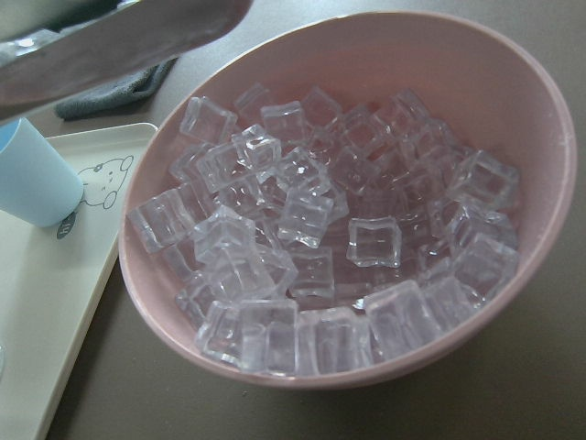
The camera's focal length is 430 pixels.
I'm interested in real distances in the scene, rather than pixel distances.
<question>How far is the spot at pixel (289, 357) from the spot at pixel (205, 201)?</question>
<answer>The distance is about 0.11m.</answer>
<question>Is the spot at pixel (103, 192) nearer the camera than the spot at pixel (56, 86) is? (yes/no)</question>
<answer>No</answer>
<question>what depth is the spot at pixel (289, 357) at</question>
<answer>Maybe 0.14m.</answer>
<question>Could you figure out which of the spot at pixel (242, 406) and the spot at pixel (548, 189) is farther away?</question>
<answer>The spot at pixel (242, 406) is the more distant one.</answer>
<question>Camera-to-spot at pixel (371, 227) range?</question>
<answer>The spot at pixel (371, 227) sits about 0.22m away.</answer>
